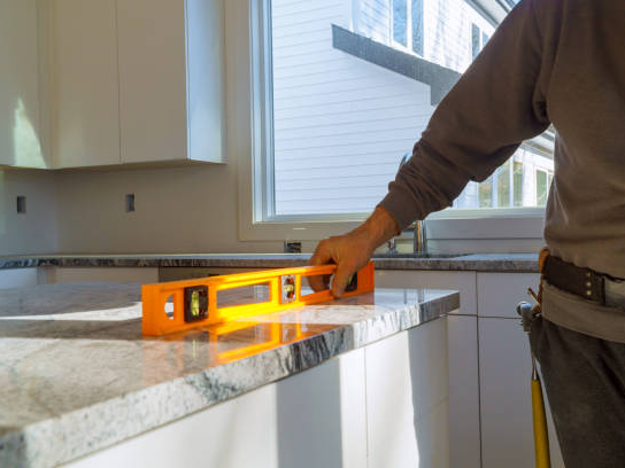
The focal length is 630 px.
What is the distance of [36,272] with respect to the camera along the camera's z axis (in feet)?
9.48

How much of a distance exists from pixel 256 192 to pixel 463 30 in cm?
121

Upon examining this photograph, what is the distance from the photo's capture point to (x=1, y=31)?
303 centimetres

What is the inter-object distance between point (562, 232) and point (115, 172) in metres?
2.89

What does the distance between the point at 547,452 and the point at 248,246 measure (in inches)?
88.1

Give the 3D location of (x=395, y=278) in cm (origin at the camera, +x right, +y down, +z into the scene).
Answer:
(29, 15, 220)

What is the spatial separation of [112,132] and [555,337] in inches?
100.0

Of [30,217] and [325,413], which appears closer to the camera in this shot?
[325,413]

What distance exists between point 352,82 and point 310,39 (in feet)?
1.03

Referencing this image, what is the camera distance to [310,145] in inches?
121

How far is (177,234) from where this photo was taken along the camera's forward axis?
3.29 metres

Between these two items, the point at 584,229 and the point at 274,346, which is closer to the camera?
the point at 274,346

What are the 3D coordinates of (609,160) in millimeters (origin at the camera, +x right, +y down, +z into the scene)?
(410, -102, 881)

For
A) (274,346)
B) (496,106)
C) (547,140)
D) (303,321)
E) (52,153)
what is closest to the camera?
(274,346)

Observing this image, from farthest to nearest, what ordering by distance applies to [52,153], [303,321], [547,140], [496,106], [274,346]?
[52,153]
[547,140]
[496,106]
[303,321]
[274,346]

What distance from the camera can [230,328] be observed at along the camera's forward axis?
78cm

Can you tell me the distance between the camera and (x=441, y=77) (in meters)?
2.79

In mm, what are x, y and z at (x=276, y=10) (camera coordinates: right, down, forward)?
(-180, -1109, 3144)

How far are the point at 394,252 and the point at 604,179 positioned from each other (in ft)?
5.67

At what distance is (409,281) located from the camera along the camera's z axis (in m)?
2.18

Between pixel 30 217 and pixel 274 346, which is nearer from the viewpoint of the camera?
pixel 274 346

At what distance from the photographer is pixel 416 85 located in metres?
2.83

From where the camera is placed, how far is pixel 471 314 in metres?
2.04
